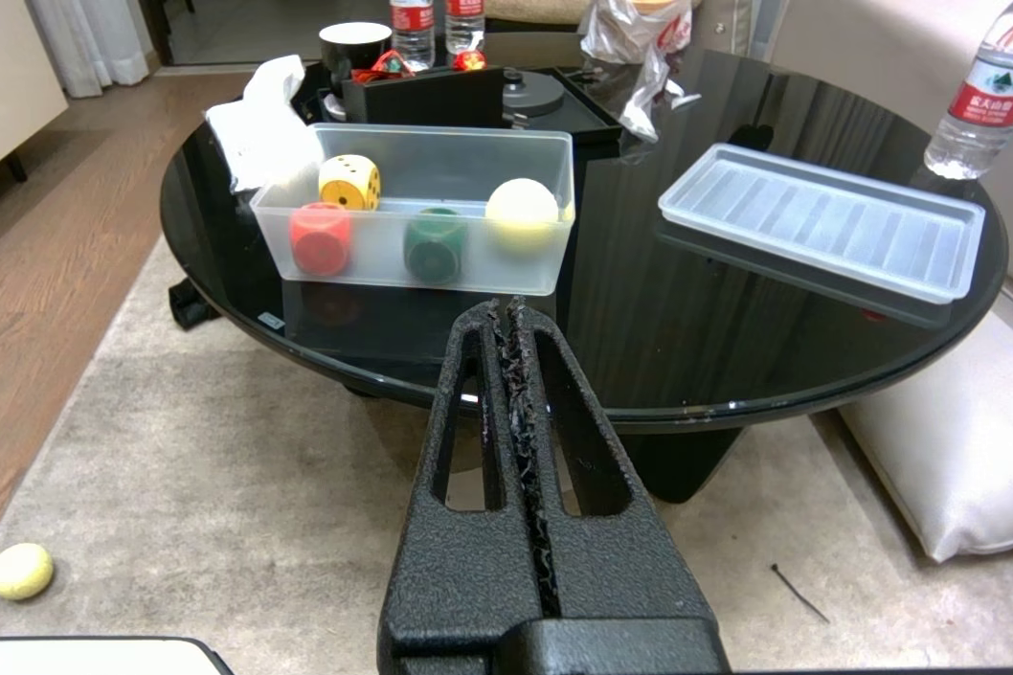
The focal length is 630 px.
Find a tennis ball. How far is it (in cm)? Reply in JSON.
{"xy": [20, 571], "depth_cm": 74.5}
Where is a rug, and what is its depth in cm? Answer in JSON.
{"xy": [232, 499], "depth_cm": 87.8}
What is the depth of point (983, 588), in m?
0.77
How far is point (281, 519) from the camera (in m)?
0.85
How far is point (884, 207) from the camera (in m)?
0.63
